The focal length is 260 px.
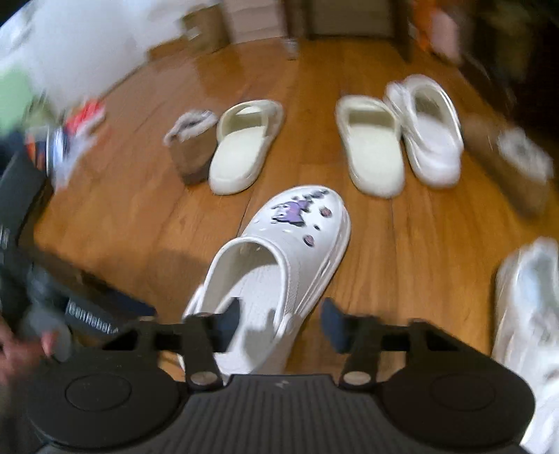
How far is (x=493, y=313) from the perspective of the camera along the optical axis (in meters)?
0.240

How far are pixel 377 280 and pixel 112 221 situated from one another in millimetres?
488

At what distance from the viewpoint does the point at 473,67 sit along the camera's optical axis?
1.701 feet

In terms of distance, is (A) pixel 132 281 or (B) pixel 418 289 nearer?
(B) pixel 418 289

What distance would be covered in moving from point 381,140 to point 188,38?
1334 mm

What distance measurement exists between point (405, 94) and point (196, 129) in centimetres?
37.0

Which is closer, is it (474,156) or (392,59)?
(474,156)

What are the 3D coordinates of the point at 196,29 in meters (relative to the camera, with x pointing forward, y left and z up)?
(0.993, 0.451, 1.121)

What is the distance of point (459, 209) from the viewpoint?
336 millimetres

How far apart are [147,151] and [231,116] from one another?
0.268 metres

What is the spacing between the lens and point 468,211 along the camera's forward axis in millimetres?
331

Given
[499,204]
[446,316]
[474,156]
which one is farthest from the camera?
[474,156]

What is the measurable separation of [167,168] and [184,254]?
0.245 meters

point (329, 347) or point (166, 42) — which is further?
point (166, 42)

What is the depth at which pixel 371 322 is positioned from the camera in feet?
0.286

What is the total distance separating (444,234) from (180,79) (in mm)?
1119

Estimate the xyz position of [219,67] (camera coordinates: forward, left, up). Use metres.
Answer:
(0.900, 0.260, 0.727)

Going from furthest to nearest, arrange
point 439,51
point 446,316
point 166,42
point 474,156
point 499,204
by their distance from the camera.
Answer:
point 166,42, point 439,51, point 474,156, point 499,204, point 446,316

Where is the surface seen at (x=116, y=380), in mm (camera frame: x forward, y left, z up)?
(49, 41, -34)

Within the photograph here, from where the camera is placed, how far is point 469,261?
0.943 ft

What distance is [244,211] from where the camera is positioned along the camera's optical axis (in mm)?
395

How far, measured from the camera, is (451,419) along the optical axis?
0.037m

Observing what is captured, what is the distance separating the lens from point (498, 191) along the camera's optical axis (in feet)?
1.110
